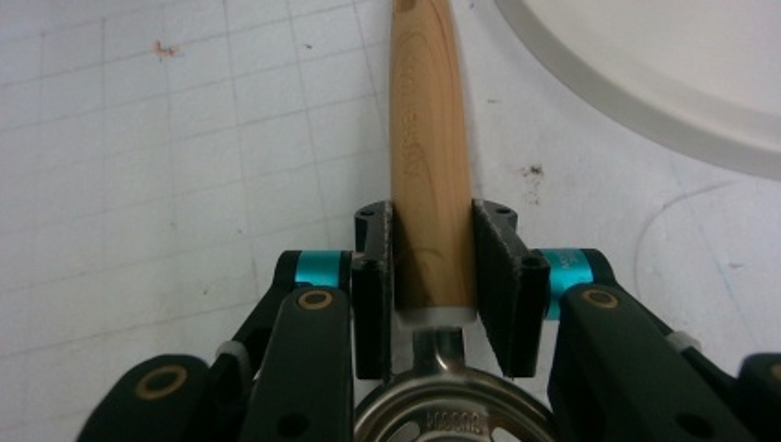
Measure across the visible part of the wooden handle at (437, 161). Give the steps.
Physical size ≈ 1.7 cm
Edge pixels: (393, 163), (467, 161)
Size in pixels = √((467 − 393)² + (163 − 161)²) = 74 px
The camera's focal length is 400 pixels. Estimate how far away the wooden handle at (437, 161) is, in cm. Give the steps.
Distance = focal length × physical size ÷ size in pixels = 400 × 1.7 ÷ 74 = 9.2 cm
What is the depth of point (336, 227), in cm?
12.1
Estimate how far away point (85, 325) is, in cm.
11.9
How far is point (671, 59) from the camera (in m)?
0.116
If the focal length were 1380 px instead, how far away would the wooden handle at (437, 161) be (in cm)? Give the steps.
Distance = focal length × physical size ÷ size in pixels = 1380 × 1.7 ÷ 74 = 31.7 cm
